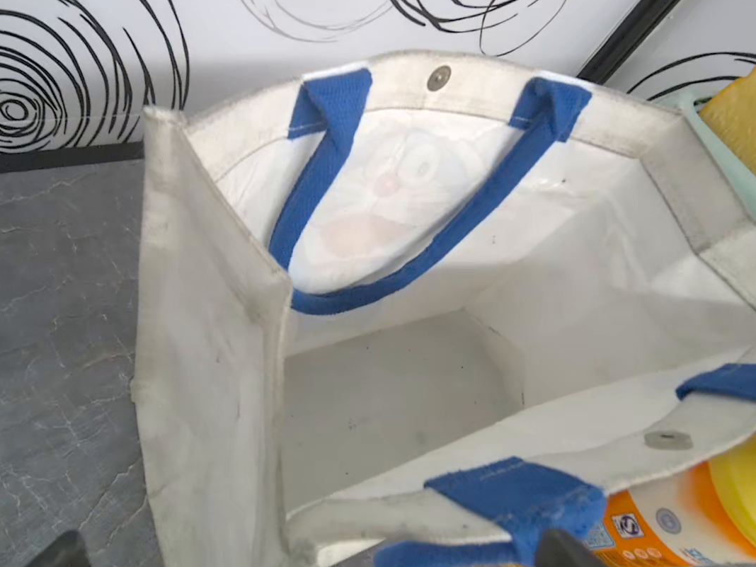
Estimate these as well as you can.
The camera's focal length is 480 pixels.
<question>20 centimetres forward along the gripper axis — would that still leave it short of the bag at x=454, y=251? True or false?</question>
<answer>True.</answer>
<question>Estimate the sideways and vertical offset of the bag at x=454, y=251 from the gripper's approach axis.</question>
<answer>Right 10.9 centimetres, down 5.7 centimetres.</answer>
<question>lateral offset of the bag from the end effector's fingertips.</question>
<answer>Right 10.9 centimetres.</answer>
